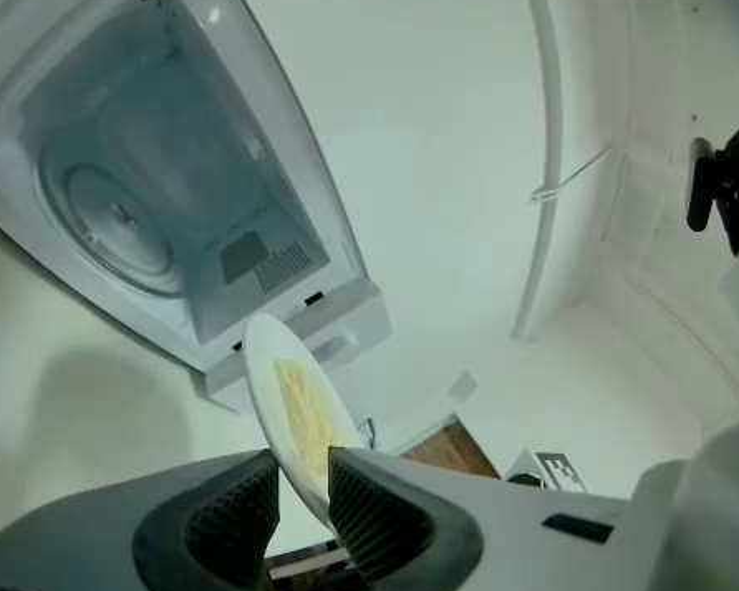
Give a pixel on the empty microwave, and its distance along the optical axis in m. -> (158, 177), 0.30 m
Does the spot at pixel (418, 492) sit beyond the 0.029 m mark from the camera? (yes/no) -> yes
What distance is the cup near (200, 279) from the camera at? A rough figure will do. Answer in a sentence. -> No cup in view, so I can't say.
